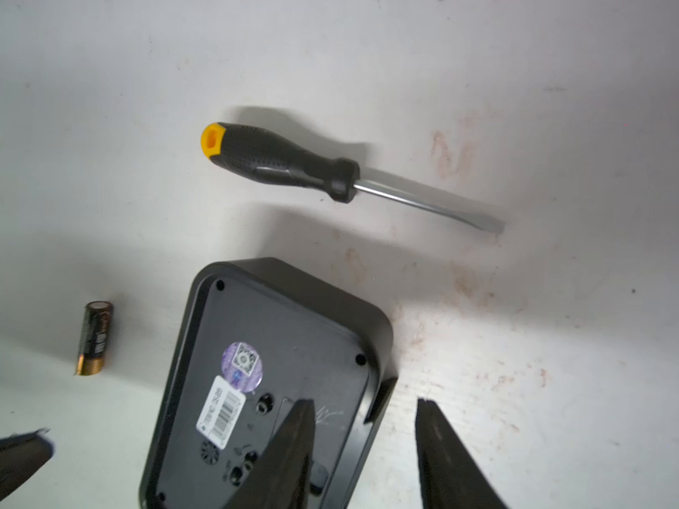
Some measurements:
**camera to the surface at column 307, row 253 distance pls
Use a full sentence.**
The surface at column 307, row 253 sits 16.7 centimeters from the camera.

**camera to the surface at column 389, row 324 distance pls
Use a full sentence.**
The surface at column 389, row 324 sits 15.2 centimeters from the camera.

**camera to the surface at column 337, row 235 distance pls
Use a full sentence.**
The surface at column 337, row 235 sits 16.0 centimeters from the camera.

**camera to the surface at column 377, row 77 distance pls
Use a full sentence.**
The surface at column 377, row 77 sits 14.8 centimeters from the camera.

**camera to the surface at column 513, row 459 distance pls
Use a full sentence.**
The surface at column 513, row 459 sits 13.7 centimeters from the camera.

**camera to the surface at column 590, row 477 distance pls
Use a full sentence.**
The surface at column 590, row 477 sits 12.6 centimeters from the camera.

